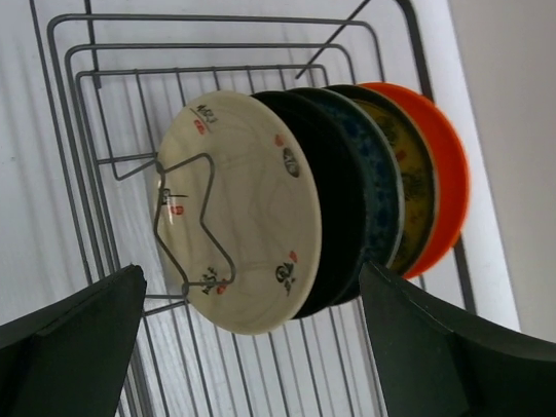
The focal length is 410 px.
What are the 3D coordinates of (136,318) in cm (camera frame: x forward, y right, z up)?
(13.6, -4.9, -3.8)

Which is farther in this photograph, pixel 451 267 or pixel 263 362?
pixel 451 267

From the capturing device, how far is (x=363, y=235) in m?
0.23

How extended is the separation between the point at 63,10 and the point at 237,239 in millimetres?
214

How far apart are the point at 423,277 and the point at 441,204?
0.618 feet

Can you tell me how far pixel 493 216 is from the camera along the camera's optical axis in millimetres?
497

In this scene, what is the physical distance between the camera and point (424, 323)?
0.09 meters

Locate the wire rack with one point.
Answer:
(68, 125)

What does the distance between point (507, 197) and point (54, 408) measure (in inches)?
20.20

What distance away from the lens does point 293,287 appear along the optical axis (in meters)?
0.22

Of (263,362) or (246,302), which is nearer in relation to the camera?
(246,302)

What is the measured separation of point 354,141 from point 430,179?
0.176 ft

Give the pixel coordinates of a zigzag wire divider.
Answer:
(192,213)

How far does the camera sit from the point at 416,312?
0.10 meters

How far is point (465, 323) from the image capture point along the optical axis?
88 millimetres

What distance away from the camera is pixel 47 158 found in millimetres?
279

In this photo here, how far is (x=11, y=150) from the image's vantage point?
26.9 cm

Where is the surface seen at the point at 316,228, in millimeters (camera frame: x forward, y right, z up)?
(207, 19, -10)

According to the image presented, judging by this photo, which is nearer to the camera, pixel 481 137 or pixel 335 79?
pixel 335 79
